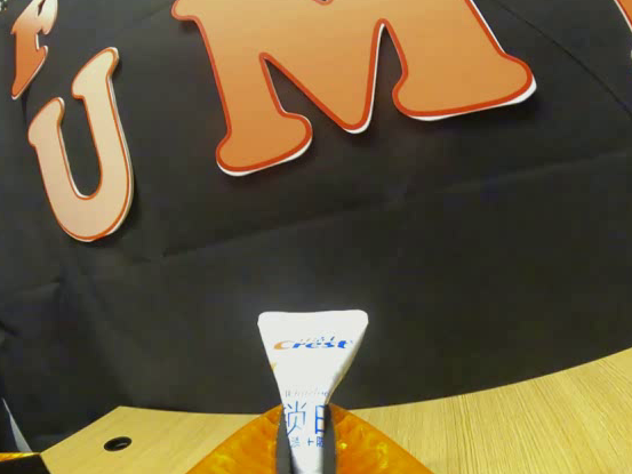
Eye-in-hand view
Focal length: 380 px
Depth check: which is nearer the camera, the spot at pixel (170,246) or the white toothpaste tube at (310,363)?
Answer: white toothpaste tube at (310,363)
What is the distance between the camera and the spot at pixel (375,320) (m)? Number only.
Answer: 0.400
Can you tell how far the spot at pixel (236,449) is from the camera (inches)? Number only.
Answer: 3.9
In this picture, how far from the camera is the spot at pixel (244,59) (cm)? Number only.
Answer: 36.1
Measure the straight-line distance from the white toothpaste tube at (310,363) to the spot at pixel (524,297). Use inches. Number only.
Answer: 11.9
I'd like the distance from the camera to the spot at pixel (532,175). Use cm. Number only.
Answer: 31.3
